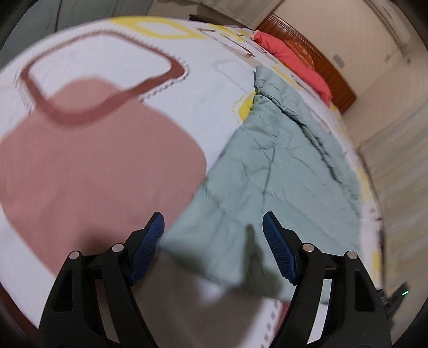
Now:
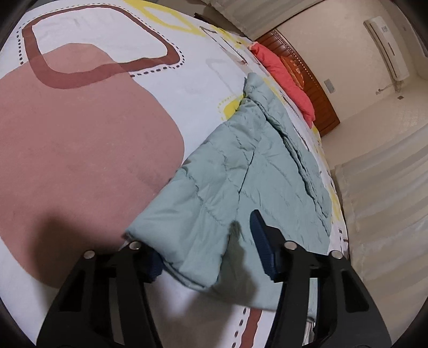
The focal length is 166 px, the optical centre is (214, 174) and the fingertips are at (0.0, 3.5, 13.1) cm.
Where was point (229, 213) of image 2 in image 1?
[254, 216]
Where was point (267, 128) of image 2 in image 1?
[284, 121]
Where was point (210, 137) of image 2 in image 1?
[227, 147]
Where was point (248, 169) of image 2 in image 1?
[270, 168]
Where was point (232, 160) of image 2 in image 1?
[252, 164]
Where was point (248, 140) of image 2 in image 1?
[267, 139]
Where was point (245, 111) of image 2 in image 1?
[259, 109]
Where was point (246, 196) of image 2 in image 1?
[271, 195]
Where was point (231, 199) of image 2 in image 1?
[255, 202]
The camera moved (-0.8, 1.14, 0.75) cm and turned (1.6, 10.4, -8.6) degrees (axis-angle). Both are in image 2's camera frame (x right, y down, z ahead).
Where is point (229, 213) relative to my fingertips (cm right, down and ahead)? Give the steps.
Match in image 1: (254, 216)
Lens distortion: too large to triangulate
Depth ~ 14.3 cm
Right of the camera = (x - centre x) * depth / focal length = (229 - 214) * 14.3 / 166 = 1.3 cm
Down from the camera = (y - centre y) * depth / focal length = (213 - 174) * 14.3 / 166 = 3.4 cm
Offset = (right, down, depth) - fingertips = (1.3, 3.4, 14.3) - (0.0, 3.5, 13.1) = (1.3, -0.1, 1.2) cm
Between the fingers? maybe
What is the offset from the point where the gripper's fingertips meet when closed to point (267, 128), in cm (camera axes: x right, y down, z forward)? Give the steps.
Match in image 1: (284, 121)
Lens distortion: too large to triangulate
Depth ~ 28.0 cm
Right of the camera ~ 9.4 cm
Down from the camera ~ -8.3 cm
Offset = (right, down, depth) - fingertips = (9.4, -8.3, 28.0) - (0.0, 3.5, 13.1) = (9.4, -11.8, 14.9) cm
Between the fingers? no
